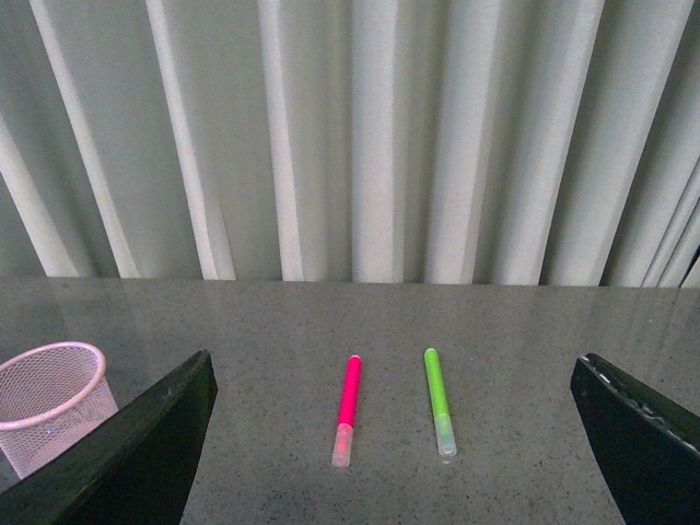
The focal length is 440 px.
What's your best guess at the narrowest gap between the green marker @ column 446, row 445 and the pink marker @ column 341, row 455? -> Around 0.07 m.
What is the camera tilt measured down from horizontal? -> Around 28°.
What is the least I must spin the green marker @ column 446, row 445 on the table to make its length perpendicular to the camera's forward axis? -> Around 88°.
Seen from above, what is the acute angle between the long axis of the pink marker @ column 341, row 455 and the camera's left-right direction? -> Around 84°.
